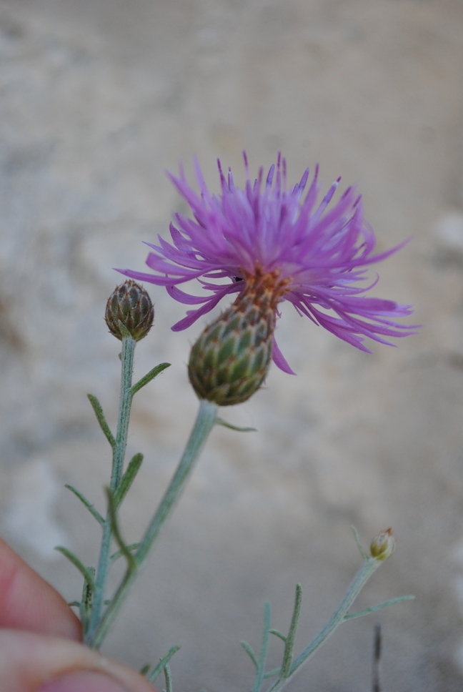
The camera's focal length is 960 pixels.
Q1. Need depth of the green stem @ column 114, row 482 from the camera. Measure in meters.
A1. 0.123 m

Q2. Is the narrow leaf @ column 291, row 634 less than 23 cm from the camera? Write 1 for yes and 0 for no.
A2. 1

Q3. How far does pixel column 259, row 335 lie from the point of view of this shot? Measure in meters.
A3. 0.119 m

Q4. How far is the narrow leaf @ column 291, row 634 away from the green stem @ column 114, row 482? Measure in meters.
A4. 0.031 m

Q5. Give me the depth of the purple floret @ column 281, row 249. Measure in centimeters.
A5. 12.2 cm

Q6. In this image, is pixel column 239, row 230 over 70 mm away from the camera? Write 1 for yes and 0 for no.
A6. 1

